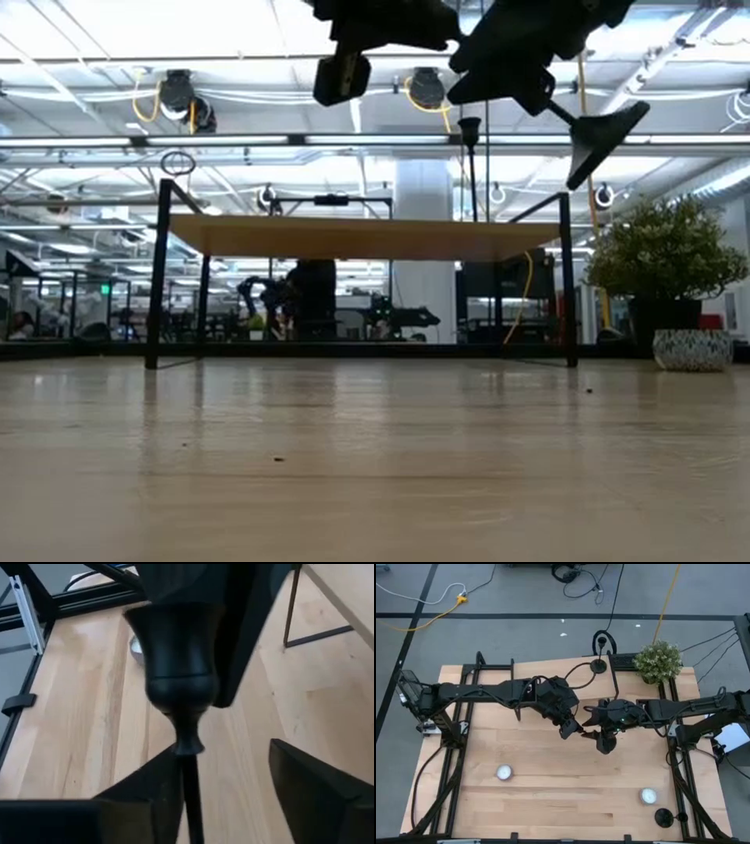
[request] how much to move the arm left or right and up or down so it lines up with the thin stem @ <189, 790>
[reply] left by 1.5 cm and down by 0.3 cm
